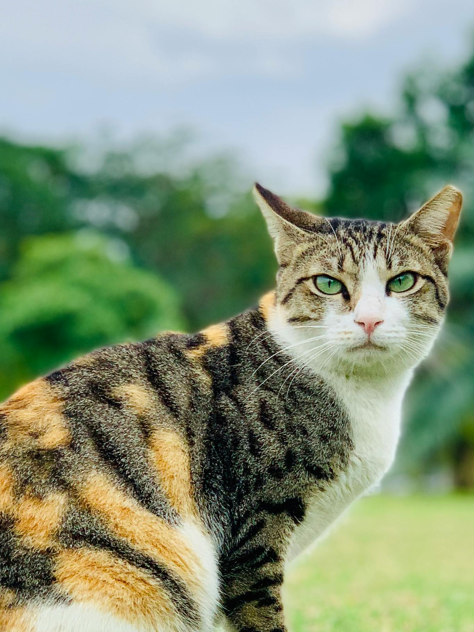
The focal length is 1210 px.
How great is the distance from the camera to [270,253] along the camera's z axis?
1321 inches

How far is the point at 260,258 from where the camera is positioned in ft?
112

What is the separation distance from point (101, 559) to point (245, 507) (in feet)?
1.56

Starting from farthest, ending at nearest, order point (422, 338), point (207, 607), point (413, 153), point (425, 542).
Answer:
point (413, 153) > point (425, 542) > point (422, 338) > point (207, 607)

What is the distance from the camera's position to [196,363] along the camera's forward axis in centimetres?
348

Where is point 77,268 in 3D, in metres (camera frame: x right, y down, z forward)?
(-3.28, -0.96, 25.04)

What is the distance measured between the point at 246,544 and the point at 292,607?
2533mm

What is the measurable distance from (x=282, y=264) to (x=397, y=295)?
0.42 metres

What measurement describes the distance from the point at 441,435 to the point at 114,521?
16.4 m

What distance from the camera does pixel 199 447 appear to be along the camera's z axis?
3.24m

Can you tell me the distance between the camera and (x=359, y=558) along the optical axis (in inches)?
334

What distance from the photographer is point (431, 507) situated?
57.1ft

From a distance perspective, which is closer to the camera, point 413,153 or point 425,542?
point 425,542

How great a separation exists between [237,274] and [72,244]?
7.78 m

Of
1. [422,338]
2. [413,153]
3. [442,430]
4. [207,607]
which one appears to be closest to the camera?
[207,607]

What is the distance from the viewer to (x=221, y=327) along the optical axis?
3.71m

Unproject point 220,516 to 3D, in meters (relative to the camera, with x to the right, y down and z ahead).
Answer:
(-0.05, 0.54, 3.20)

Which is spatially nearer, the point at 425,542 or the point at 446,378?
the point at 425,542

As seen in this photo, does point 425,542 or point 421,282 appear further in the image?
point 425,542

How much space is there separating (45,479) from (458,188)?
60.1 inches

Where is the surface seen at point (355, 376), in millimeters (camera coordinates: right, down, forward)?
(343, 175, 3491)

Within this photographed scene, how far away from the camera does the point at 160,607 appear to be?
115 inches

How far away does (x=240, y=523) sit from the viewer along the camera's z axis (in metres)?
3.21
